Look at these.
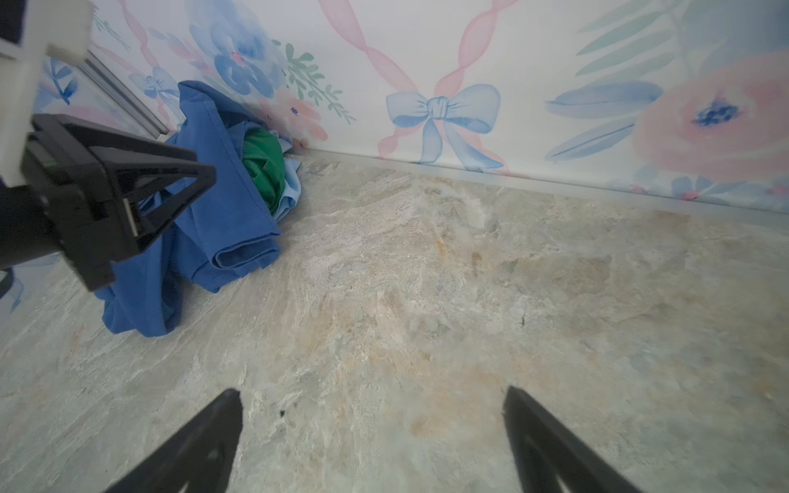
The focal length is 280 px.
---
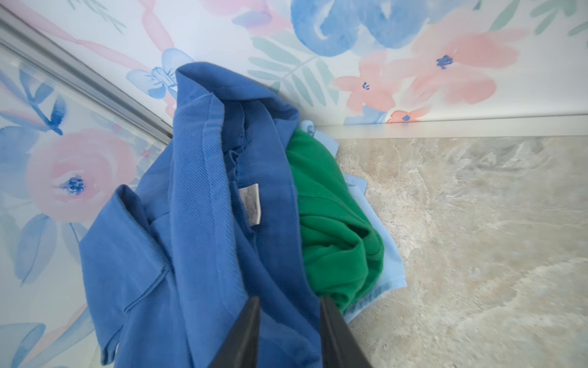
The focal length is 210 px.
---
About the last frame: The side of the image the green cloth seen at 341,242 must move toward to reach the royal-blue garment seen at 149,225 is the left.
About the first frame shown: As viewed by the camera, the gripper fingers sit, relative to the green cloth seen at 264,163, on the right.
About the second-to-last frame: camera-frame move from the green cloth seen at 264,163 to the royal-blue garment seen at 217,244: 2.7 cm left, 10.9 cm down and 7.0 cm back
